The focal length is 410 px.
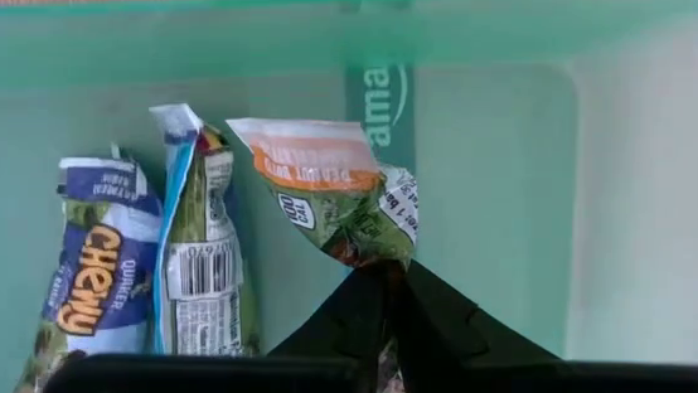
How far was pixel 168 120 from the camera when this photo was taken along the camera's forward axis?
0.119 meters

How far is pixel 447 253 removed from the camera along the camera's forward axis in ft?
0.527

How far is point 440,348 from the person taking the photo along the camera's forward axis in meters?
0.062

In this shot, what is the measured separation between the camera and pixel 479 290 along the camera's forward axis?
0.542 feet

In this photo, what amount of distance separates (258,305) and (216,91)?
7.7 centimetres

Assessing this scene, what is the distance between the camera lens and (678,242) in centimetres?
17.6

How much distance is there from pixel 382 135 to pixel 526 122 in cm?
5.6

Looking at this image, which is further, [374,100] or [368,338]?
[374,100]

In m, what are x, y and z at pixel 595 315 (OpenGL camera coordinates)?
(0.105, -0.051, -0.175)

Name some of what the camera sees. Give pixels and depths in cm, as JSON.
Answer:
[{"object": "green-and-orange granola bar", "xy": [337, 197], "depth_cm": 9.0}, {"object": "barcode", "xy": [205, 260], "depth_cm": 11.6}, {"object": "teal tray", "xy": [495, 165], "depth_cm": 15.8}]

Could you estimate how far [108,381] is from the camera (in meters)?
0.034

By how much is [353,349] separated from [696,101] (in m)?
0.184

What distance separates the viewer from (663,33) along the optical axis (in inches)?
6.28

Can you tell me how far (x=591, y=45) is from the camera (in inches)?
6.09

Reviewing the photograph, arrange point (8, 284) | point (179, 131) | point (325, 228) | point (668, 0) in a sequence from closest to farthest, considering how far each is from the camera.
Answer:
point (325, 228) < point (179, 131) < point (8, 284) < point (668, 0)

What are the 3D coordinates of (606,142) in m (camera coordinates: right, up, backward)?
(0.101, 0.021, -0.163)

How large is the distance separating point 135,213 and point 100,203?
0.037ft

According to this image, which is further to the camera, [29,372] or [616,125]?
[616,125]
